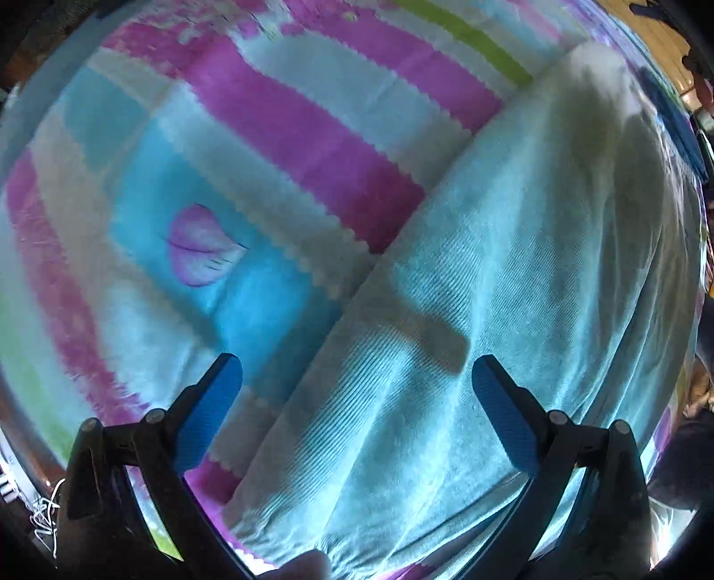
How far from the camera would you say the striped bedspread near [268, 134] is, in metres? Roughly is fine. That's 0.10 m.
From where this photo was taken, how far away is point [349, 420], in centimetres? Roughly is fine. 9 cm, roughly.
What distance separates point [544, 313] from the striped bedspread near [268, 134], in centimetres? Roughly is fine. I get 15 cm.
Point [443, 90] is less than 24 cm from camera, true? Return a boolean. True
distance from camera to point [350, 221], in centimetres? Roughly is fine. Roughly 10 cm.
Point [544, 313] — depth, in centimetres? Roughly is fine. Looks like 11 cm.
